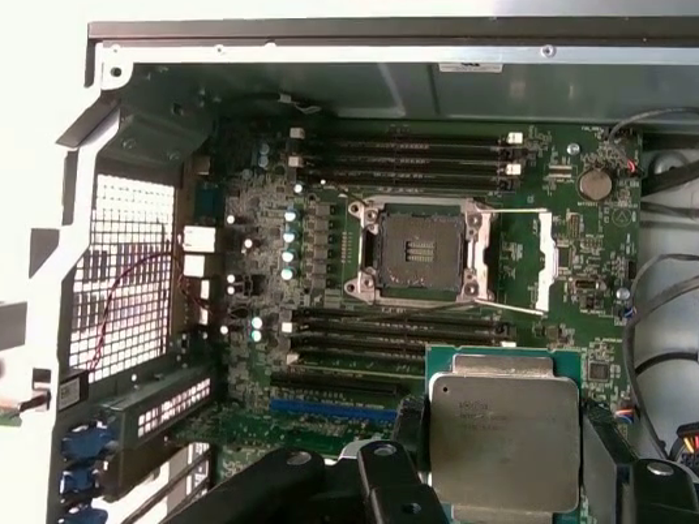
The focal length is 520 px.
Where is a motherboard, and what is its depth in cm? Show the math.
Pixel: (387, 240)
Endpoints: (218, 295), (626, 308)
Span in the image = √((626 - 218)² + (308 - 295)²) = 408 px
Physical span ≈ 28.0 cm
Depth = focal length × physical span / span in the image = 520 × 28.0 / 408 = 35.7 cm
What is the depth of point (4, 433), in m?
0.413
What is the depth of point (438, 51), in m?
0.210
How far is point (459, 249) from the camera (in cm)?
35.0
